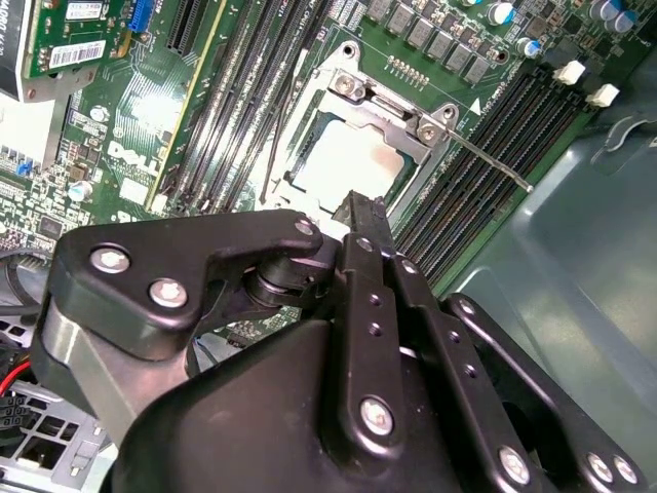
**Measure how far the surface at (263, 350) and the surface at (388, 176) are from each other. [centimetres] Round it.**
Approx. 15 cm.

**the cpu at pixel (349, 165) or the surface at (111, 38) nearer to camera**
The surface at (111, 38).

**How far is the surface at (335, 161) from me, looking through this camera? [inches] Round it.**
Approx. 8 in.

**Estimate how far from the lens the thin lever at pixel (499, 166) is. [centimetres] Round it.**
Approx. 20 cm.

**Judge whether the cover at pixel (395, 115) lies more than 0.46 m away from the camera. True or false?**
False.

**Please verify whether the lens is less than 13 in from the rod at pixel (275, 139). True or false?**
True.

